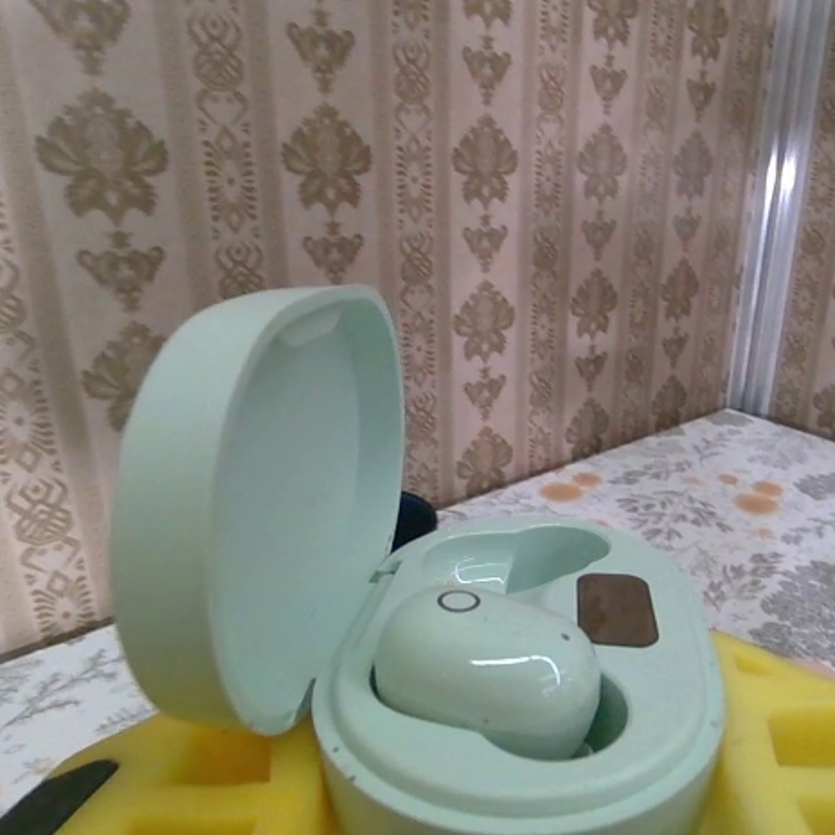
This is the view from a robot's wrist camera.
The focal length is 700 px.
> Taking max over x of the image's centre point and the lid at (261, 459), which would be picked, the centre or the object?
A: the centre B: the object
A
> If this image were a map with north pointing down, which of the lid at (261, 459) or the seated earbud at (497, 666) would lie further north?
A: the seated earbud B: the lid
A
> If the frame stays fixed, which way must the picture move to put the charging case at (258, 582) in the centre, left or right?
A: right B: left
A
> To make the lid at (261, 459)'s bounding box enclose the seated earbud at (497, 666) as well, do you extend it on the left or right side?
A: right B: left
A
